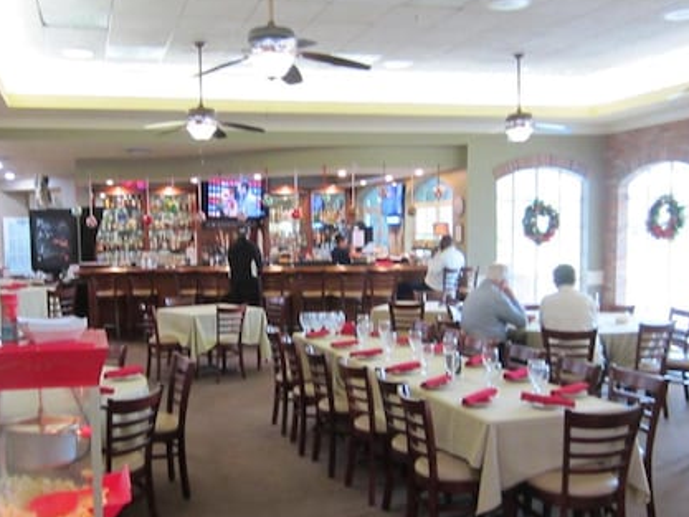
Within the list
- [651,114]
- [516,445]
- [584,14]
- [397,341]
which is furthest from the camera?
[651,114]

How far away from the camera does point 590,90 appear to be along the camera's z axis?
1260 centimetres

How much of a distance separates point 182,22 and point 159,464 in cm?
444

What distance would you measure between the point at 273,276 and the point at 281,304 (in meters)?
2.92

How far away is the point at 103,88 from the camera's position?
1029 centimetres

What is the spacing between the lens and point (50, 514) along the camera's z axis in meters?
2.27

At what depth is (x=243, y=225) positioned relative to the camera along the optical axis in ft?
46.4

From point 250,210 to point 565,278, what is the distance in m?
8.11

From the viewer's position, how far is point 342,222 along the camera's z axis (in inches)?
593

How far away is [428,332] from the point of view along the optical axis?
725 cm

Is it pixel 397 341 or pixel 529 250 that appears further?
pixel 529 250

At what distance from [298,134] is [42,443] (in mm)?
9837

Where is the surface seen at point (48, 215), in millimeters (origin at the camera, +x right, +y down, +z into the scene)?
(-6920, -1014, 16733)

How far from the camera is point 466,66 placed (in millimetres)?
10461

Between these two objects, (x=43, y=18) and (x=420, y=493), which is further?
(x=43, y=18)

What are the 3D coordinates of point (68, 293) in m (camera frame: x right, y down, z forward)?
(-4.10, 0.51, 10.59)

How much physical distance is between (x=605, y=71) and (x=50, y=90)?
26.3 ft

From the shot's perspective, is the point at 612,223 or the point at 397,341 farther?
the point at 612,223

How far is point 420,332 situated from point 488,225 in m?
6.44

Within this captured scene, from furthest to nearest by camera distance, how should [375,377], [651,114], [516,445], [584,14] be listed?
[651,114] → [584,14] → [375,377] → [516,445]

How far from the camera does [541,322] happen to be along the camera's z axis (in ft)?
22.9

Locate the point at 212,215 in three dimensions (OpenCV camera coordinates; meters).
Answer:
(-2.51, -0.81, 13.79)

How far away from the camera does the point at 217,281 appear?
12073 mm
